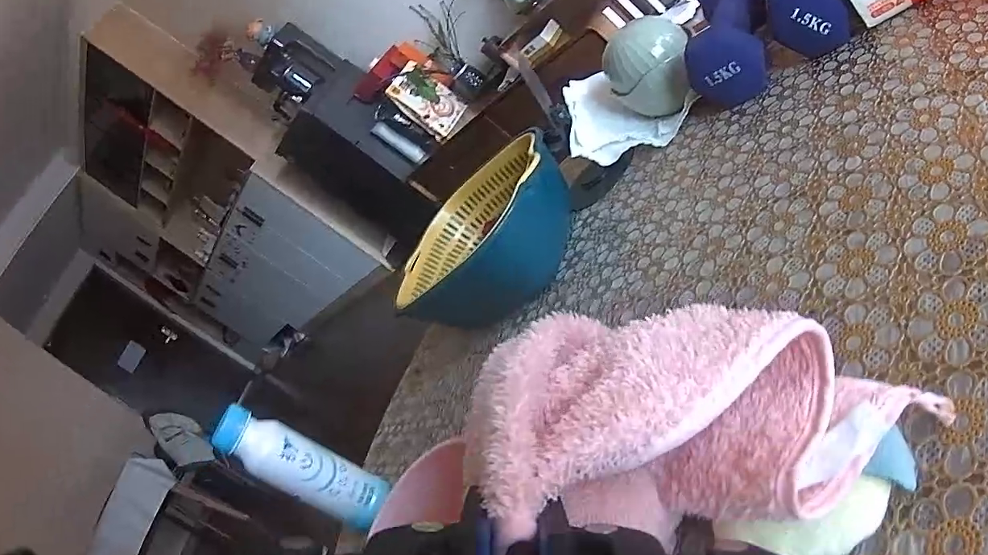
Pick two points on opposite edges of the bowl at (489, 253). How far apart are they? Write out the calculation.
Physical span ≈ 15.9 cm
Edge pixels: (421, 319), (562, 177)
Span in pixels = √((562 − 421)² + (319 − 177)²) = 200 px
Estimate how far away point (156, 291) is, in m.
4.41
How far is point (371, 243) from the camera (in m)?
3.06
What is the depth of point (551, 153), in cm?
47.7
